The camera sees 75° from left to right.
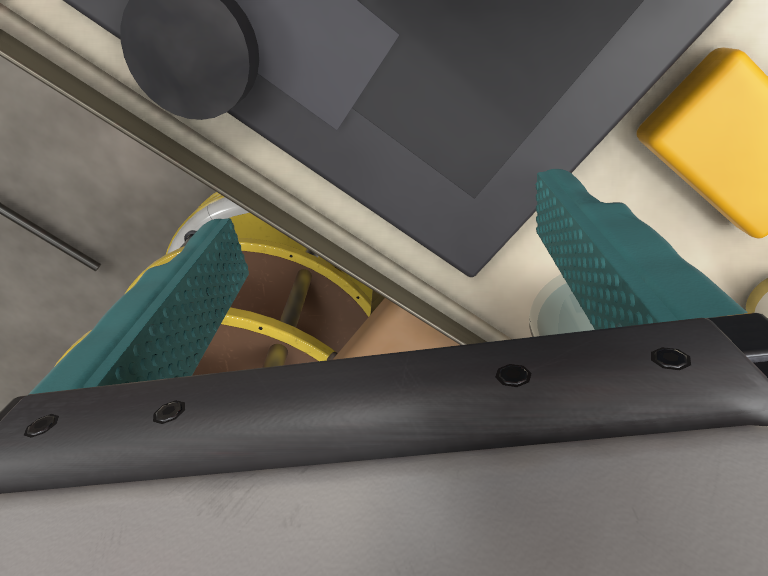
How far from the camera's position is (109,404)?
7.8 cm

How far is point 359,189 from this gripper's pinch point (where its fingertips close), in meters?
0.225

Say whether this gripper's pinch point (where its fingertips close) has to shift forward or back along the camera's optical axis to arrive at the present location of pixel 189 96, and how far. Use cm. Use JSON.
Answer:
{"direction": "forward", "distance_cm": 15.7}

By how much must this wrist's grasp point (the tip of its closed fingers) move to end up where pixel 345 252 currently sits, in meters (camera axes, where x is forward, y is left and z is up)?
(0.251, 0.034, 0.008)

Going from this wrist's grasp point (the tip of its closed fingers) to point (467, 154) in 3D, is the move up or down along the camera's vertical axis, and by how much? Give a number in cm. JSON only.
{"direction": "up", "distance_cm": 8.0}

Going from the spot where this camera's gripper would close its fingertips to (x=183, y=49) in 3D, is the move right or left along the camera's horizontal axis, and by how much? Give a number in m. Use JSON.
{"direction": "left", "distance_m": 0.129}

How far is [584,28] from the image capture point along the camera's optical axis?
1.115 feet

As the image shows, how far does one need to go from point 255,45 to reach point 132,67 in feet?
0.276

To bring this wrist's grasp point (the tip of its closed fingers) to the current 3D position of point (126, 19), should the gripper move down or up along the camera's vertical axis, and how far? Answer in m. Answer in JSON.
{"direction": "up", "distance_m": 0.150}

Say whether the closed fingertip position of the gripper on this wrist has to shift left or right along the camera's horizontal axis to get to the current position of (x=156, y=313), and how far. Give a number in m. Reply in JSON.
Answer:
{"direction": "left", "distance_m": 0.059}

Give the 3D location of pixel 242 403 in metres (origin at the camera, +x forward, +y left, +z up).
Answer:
(0.073, 0.021, -0.017)

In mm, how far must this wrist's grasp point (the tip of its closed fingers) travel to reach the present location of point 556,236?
62

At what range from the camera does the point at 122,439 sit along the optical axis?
0.230 feet

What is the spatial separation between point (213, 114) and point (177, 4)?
0.068 metres

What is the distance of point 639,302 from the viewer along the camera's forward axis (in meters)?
0.099

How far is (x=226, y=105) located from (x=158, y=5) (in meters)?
0.069

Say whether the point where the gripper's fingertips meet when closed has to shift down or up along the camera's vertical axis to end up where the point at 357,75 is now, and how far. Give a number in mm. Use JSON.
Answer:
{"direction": "up", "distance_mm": 130}

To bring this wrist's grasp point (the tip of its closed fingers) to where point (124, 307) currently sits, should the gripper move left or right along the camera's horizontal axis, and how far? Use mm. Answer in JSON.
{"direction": "left", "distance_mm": 68}

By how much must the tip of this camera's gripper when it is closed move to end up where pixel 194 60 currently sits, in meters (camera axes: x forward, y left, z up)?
(0.137, 0.123, 0.124)

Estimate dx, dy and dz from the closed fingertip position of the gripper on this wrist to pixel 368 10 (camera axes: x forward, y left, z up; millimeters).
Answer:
(152, 11, 165)
